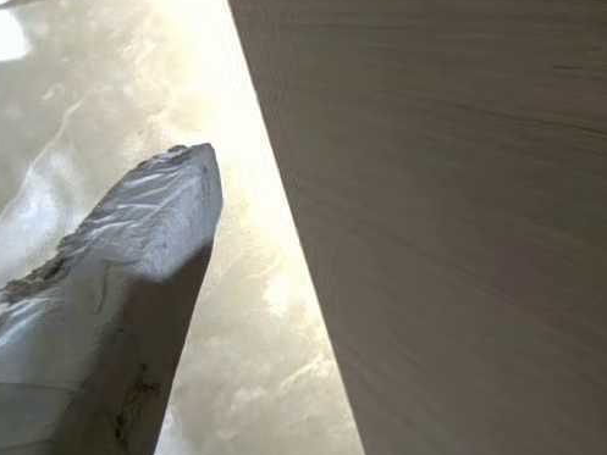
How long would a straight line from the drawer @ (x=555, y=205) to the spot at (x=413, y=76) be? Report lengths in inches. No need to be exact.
Roughly 2 in
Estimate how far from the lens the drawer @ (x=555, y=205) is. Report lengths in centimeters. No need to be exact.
Roughly 16 cm
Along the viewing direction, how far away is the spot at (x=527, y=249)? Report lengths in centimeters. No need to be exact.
Roughly 18 cm
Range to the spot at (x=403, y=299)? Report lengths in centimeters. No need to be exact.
Roughly 27 cm
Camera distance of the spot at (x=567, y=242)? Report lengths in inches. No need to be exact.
Roughly 6 in
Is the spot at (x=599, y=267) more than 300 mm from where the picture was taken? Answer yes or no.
No
